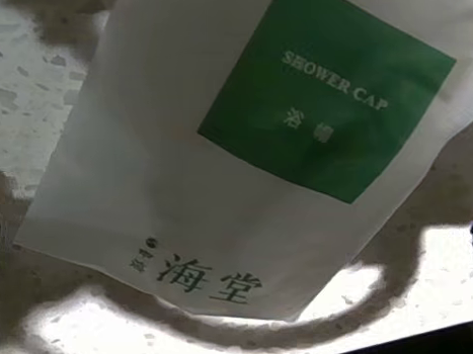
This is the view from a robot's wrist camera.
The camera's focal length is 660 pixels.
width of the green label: 2.8 centimetres
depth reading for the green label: 9.7 centimetres
